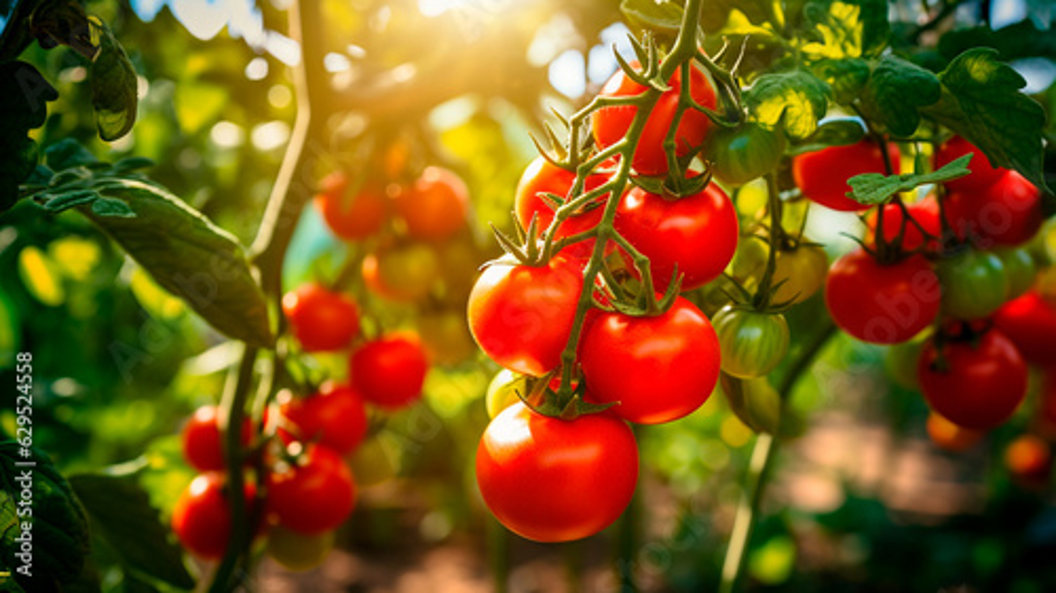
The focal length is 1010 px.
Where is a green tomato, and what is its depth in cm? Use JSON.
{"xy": [744, 152], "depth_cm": 37.4}
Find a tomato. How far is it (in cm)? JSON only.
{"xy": [556, 473], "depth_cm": 36.1}
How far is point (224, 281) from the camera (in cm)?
47.0
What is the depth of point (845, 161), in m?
0.45
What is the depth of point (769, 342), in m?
0.41
